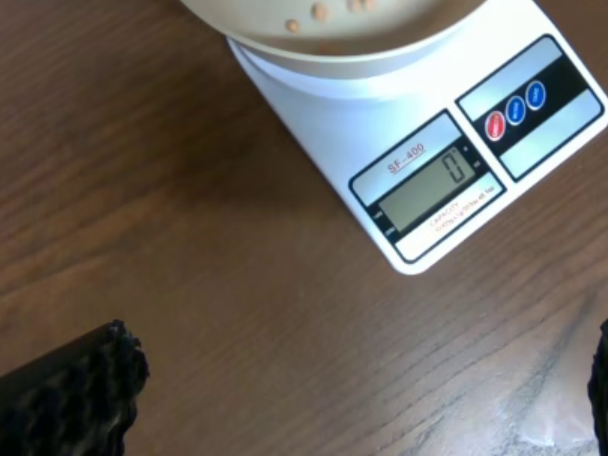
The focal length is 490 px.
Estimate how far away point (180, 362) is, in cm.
26.0
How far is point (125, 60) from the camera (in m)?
0.29
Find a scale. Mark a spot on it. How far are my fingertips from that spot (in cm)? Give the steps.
Where the fingertips would meet: pixel (366, 359), depth ≈ 9.5 cm
Scale: pixel (446, 132), depth ≈ 26.1 cm
Forward = object depth − fingertip depth = 26.1 − 9.5 = 16.6 cm
Right of the fingertips ≈ 4.1 cm
Down from the fingertips ≈ -6.3 cm
Total distance = √(forward² + right² + down²) = √(16.6² + 4.1² + (-6.3)²) = 18.2 cm
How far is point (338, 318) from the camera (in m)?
0.27
